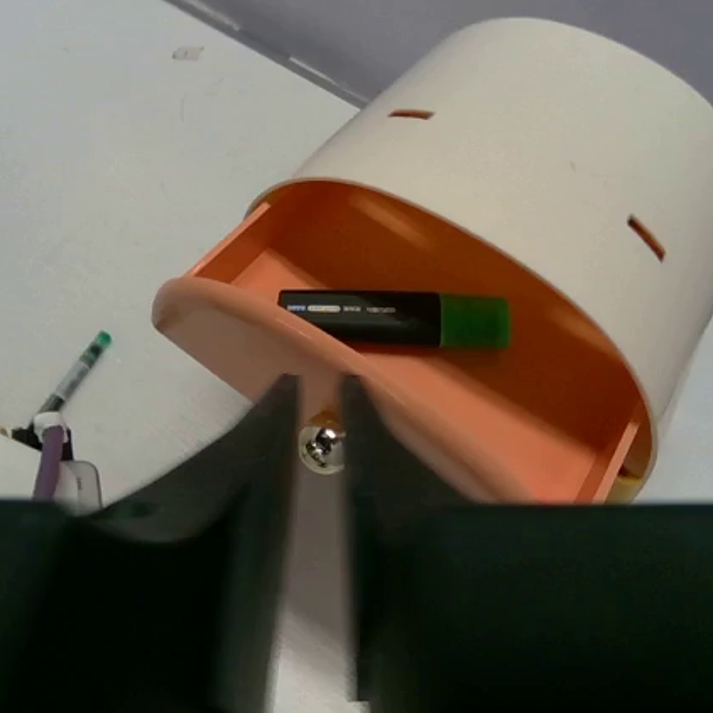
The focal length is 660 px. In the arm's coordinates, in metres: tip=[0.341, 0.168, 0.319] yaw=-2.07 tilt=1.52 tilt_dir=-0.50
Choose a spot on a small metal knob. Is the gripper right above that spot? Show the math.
Small metal knob: at (321, 435)
Spot straight below the gripper: (302, 642)
Gap right in the picture ≈ 0.002 m
Gap up in the picture ≈ 0.033 m
Picture right, in the arm's axes = (cos(yaw), sin(yaw)) = (cos(-2.07), sin(-2.07)) = (-0.479, -0.878)
Picture up, in the arm's axes = (-sin(yaw), cos(yaw)) = (0.878, -0.479)
Move = gap right * picture right + gap up * picture up = 0.002 * (-0.479, -0.878) + 0.033 * (0.878, -0.479) = (0.028, -0.018) m
New position = tip + move = (0.341, 0.168) + (0.028, -0.018) = (0.369, 0.150) m
Distance to move = sqrt(0.028^2 + (-0.018)^2) = 0.033 m
Lined up (within 0.02 m)? 0.033 >= 0.02, so no
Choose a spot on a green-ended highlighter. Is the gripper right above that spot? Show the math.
Green-ended highlighter: at (367, 316)
Spot straight below the gripper: (302, 642)
Gap right in the picture ≈ 0.022 m
Gap up in the picture ≈ 0.102 m
Picture right, in the arm's axes = (cos(yaw), sin(yaw)) = (cos(-2.07), sin(-2.07)) = (-0.479, -0.878)
Picture up, in the arm's axes = (-sin(yaw), cos(yaw)) = (0.878, -0.479)
Move = gap right * picture right + gap up * picture up = 0.022 * (-0.479, -0.878) + 0.102 * (0.878, -0.479) = (0.079, -0.068) m
New position = tip + move = (0.341, 0.168) + (0.079, -0.068) = (0.420, 0.100) m
Distance to move = sqrt(0.079^2 + (-0.068)^2) = 0.104 m
Lined up (within 0.02 m)? 0.104 >= 0.02, so no
